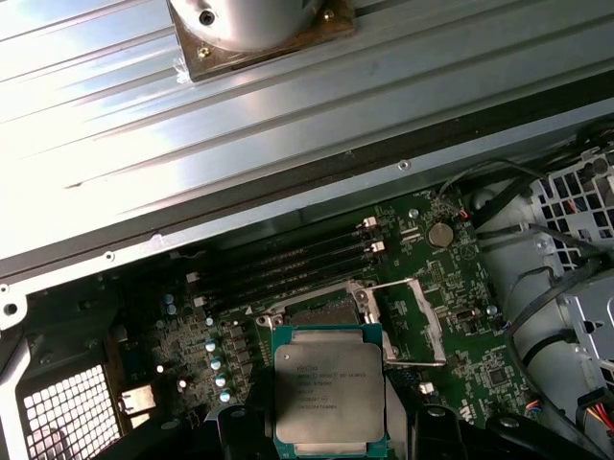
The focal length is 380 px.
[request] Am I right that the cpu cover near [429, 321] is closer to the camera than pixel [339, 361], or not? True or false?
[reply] false
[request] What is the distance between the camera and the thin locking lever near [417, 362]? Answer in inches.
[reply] 12.0in
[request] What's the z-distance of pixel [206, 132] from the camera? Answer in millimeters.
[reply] 332mm
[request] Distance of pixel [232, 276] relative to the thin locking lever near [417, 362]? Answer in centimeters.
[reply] 16.6cm
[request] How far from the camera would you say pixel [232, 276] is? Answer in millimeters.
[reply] 315mm
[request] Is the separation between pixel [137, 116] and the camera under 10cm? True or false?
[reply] false
